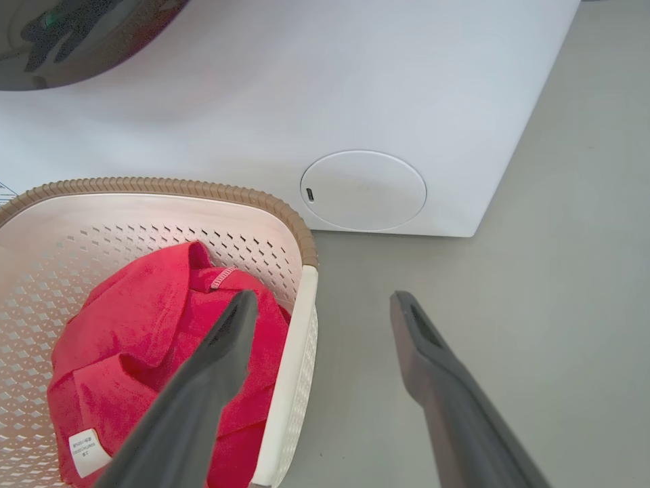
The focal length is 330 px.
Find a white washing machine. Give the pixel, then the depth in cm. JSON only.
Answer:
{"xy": [440, 89], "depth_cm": 24.5}

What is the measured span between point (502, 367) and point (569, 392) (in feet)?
0.201

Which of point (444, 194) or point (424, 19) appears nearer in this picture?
point (424, 19)

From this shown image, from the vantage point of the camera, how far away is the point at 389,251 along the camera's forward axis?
418 millimetres

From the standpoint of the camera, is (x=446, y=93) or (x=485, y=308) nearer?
(x=446, y=93)

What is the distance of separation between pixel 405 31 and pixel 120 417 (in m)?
0.328

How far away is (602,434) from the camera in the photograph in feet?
0.915

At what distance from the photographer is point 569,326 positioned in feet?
1.101

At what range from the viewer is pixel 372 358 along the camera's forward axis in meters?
0.350

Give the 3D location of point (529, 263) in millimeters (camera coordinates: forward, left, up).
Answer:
(381, -233, -23)

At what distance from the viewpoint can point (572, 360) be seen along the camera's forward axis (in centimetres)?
31.8

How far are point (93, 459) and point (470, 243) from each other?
0.422 metres

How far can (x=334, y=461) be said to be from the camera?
298 millimetres

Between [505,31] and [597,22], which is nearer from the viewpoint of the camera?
[505,31]

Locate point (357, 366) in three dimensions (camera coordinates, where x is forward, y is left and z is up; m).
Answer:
(0.344, -0.035, -0.130)

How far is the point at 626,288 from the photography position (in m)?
0.345

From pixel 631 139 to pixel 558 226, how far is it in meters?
0.186

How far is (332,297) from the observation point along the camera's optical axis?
1.277ft
